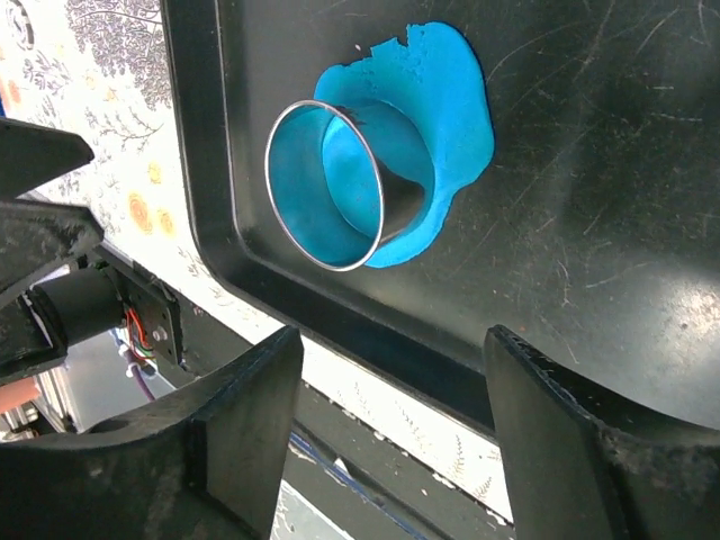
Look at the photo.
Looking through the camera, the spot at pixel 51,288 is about 435 millimeters away.
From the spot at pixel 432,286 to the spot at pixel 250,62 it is 155 millimeters.
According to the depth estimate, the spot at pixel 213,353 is 417 millimeters from the camera.
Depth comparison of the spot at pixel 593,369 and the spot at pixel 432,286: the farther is the spot at pixel 432,286.
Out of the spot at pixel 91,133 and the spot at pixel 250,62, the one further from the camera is the spot at pixel 91,133.
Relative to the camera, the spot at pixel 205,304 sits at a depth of 394 millimeters.
